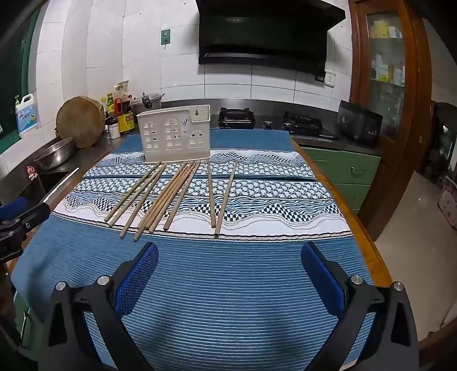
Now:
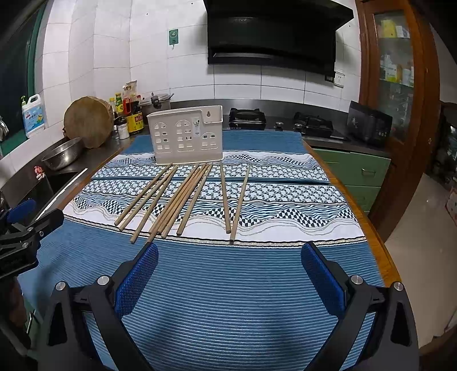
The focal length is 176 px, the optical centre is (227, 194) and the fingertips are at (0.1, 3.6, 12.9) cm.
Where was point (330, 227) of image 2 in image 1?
[315, 221]
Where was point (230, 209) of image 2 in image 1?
[216, 205]
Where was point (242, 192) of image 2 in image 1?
[227, 189]
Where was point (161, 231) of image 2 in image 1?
[148, 227]
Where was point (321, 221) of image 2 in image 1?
[306, 216]
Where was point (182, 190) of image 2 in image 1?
[169, 187]
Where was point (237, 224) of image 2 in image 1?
[222, 219]
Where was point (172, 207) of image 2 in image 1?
[159, 203]
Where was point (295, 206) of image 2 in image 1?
[280, 201]
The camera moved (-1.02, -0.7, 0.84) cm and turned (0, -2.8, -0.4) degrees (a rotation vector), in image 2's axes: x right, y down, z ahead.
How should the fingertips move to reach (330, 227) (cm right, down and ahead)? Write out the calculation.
Same point in image 1: (315, 221)
Lens distortion: too large to triangulate
Estimated depth ≈ 26.7 cm
Right of the camera ≈ 18.0 cm
Down from the camera ≈ 5.7 cm
Offset = (right, down, depth) − fingertips = (18.0, 5.7, 26.7) − (0.1, 3.6, 12.9) = (17.9, 2.1, 13.8) cm
Would closing now pinch that exact spot? no
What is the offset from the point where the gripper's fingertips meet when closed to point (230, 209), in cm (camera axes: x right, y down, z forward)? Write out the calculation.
Same point in image 1: (216, 205)
Lens distortion: small
With the camera's turn undone = (216, 205) rotated by (0, 2.8, 0.4) degrees = (225, 205)
Parallax in x = 225 − 230 = -5 px, too small to triangulate
Estimated depth ≈ 30.9 cm
Right of the camera = (x − centre x) × depth / focal length = (230 − 227) × 30.9 / 176 = 0.5 cm
Down from the camera = (y − centre y) × depth / focal length = (209 − 194) × 30.9 / 176 = 2.6 cm
Offset = (right, down, depth) − fingertips = (0.5, 2.6, 30.9) − (0.1, 3.6, 12.9) = (0.4, -1.0, 18.0) cm
Would closing now pinch that exact spot? no
